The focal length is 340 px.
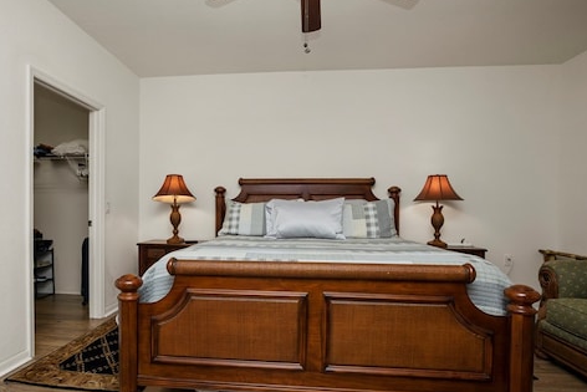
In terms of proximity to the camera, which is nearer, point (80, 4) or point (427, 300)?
point (427, 300)

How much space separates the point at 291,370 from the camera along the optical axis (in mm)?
1500

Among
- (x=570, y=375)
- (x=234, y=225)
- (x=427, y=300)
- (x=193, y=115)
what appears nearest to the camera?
(x=427, y=300)

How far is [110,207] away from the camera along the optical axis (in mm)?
2996

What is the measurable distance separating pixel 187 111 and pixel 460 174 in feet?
9.38

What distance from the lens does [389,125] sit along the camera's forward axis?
11.9 ft

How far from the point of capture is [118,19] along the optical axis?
8.27 ft

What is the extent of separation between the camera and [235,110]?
3613 mm

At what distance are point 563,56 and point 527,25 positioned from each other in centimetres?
87

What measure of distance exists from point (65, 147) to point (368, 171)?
3.17 meters

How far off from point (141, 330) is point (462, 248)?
8.66 ft

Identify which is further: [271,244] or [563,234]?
[563,234]

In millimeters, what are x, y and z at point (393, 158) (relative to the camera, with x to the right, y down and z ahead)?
(976, -358, 3602)

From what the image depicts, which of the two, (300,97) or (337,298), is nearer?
(337,298)

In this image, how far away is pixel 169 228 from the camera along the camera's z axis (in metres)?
3.55

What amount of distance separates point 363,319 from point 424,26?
2.36 m

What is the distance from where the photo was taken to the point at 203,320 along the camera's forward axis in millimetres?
1500

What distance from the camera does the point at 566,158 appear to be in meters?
3.54

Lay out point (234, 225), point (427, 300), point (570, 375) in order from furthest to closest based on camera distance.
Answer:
point (234, 225) → point (570, 375) → point (427, 300)

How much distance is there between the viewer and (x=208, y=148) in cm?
360

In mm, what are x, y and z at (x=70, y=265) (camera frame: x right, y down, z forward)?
(-2566, 799, 3600)

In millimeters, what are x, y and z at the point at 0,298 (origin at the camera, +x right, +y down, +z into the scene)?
(-1707, 592, 1769)

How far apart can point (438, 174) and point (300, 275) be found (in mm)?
2519
